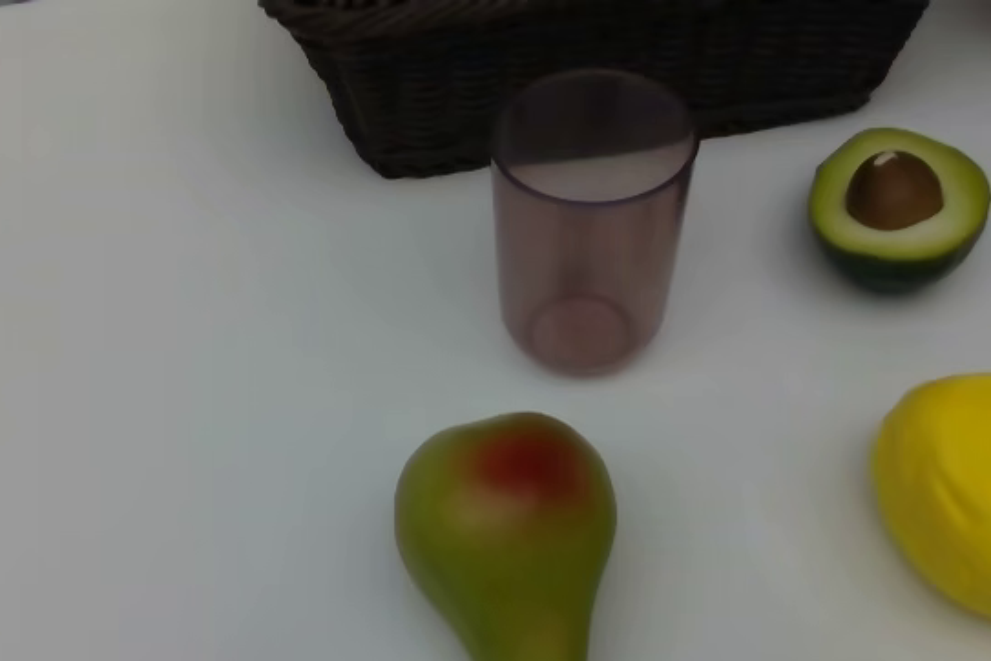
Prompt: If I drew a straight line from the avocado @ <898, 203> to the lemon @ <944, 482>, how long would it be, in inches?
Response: 5.0 inches

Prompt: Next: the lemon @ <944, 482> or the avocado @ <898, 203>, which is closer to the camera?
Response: the lemon

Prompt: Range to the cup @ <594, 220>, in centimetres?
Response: 35.4 centimetres

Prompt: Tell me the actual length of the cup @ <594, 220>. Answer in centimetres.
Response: 11.1 centimetres

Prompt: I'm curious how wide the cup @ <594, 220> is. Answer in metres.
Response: 0.066 metres

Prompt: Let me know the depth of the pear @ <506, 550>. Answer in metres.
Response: 0.333 metres

